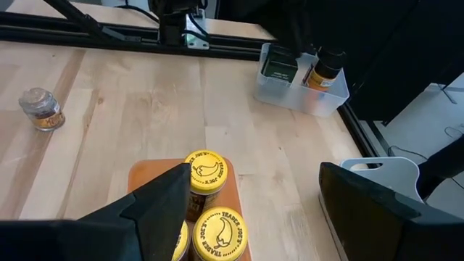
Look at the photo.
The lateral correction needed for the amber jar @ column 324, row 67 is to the right.
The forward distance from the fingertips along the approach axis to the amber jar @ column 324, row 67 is 37.2 centimetres.
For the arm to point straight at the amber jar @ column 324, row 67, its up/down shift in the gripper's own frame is 1.4 centimetres up.
